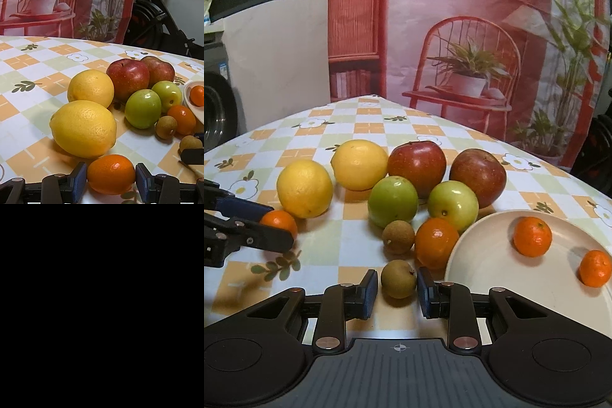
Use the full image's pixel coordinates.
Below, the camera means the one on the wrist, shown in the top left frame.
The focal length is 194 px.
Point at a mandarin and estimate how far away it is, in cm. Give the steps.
Pixel: (111, 173)
Edge pixels: (110, 154), (110, 195)
Apparent size = 195 − 154 = 41 px
True size ≈ 3.3 cm
Distance from the camera = focal length × true size / apparent size = 194 × 3.3 / 41 = 15.6 cm
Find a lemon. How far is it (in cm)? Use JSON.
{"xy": [84, 127], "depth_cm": 16.4}
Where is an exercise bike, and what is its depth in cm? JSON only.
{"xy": [162, 9], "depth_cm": 119.3}
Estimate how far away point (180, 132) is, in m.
0.240
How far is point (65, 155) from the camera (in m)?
0.193
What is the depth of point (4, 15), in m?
0.630
